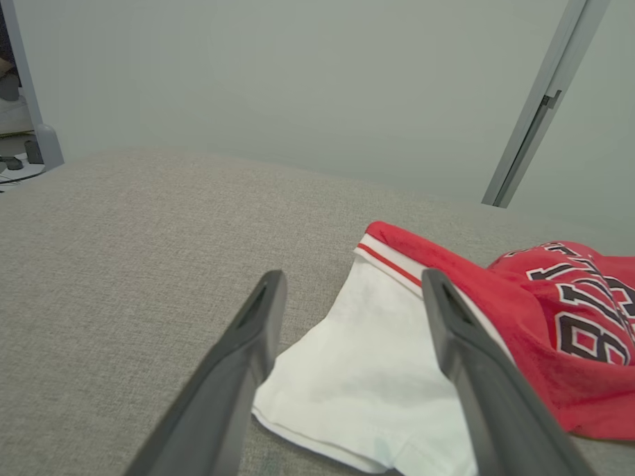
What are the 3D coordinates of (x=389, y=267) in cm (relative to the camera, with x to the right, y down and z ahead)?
(4.6, 1.9, 21.7)

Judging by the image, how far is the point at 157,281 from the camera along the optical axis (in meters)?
0.238

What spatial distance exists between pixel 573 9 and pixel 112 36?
0.811 m

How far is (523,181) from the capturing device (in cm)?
68.8

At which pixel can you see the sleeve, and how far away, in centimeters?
(370, 379), 17.5 centimeters

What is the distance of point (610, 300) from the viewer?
0.619ft

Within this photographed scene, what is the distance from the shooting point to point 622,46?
0.527 m

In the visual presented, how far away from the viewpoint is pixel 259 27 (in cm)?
60.6

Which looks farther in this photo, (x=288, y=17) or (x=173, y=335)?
(x=288, y=17)

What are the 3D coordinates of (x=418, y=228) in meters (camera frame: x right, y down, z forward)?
(0.100, -0.009, 0.331)

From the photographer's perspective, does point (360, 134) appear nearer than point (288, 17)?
No

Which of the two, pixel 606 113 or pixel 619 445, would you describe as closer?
pixel 619 445

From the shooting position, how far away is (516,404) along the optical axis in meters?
0.058

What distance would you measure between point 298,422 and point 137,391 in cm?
8.0

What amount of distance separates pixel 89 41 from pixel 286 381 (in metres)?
0.758

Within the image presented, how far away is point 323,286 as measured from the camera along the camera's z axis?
24.6 cm

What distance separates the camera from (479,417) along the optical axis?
0.062m

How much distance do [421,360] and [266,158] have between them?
0.626m
